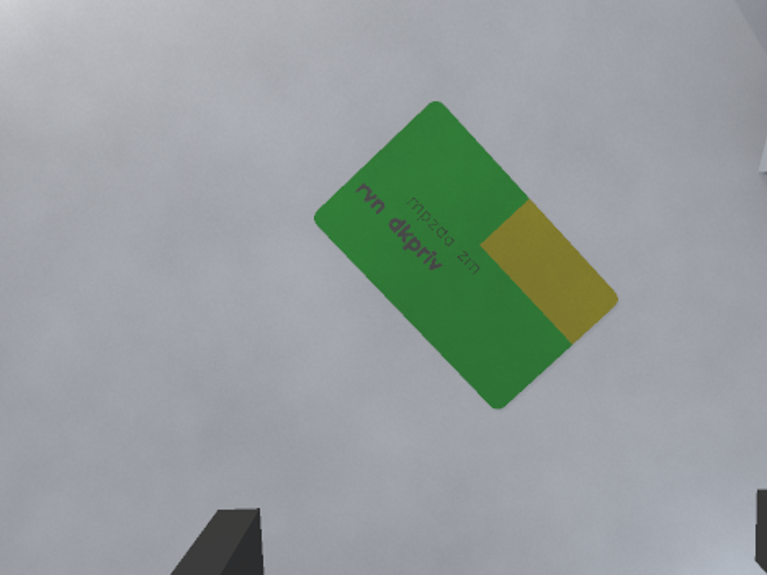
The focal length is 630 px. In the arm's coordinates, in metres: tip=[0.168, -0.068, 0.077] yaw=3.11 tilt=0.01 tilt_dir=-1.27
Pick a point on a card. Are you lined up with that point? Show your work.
Card: pixel (465, 255)
Where the gripper would land: (475, 373)
Gap right in the image ≈ -0.002 m
Gap up in the image ≈ 0.038 m
Image right, in the arm's axes = (cos(yaw), sin(yaw)) = (cos(3.11), sin(3.11)) = (-1.000, 0.032)
Image up, in the arm's axes = (-sin(yaw), cos(yaw)) = (-0.032, -1.000)
Move = gap right × image right + gap up × image up = -0.002 × (-1.000, 0.032) + 0.038 × (-0.032, -1.000) = (0.001, -0.038) m
Target = tip + move = (0.168, -0.068) + (0.001, -0.038) = (0.169, -0.106) m
Length of the move = √(0.001² + (-0.038)²) = 0.038 m
Lined up (within 0.02 m)? 0.038 ≥ 0.02, so no
